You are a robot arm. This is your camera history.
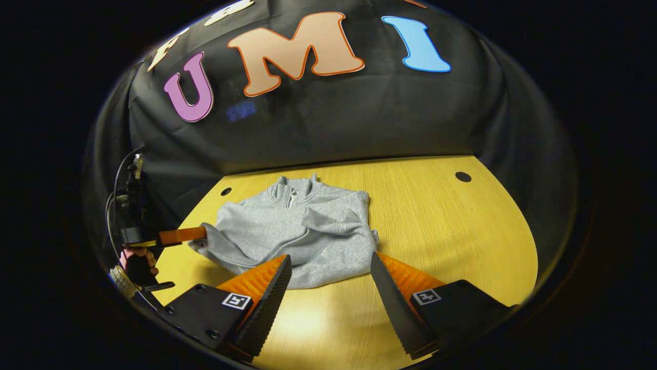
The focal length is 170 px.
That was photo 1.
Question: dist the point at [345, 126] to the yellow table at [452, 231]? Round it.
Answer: It comes to 43 centimeters.

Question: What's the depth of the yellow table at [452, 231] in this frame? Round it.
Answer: Estimated at 25 centimeters.

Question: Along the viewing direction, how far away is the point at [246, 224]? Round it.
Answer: It's about 35 centimeters away.

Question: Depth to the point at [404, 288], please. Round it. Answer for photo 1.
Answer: The depth is 8 centimeters.

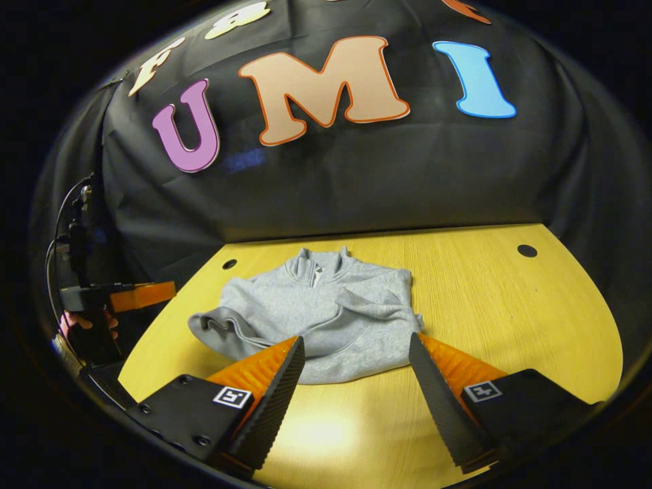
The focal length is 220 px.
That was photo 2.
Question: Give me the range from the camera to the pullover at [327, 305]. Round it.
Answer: It's 37 centimeters away.

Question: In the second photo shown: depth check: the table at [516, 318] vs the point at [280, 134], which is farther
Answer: I think the point at [280, 134].

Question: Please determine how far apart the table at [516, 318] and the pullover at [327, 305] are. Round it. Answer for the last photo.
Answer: Around 33 centimeters.

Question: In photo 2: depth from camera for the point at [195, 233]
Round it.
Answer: Depth: 70 centimeters.

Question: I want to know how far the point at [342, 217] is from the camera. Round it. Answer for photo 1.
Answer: Maybe 33 centimeters.

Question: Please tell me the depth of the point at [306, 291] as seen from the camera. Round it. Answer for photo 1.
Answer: 21 centimeters, roughly.

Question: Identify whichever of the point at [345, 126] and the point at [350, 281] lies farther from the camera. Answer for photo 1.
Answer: My answer is the point at [345, 126].

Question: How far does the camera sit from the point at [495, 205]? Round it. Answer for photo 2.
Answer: Approximately 45 centimeters.

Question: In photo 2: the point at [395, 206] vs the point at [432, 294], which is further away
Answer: The point at [395, 206] is further away.

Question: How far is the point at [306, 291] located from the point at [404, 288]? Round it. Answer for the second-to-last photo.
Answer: Looks like 20 centimeters.

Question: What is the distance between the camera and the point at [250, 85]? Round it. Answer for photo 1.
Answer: About 38 centimeters from the camera.

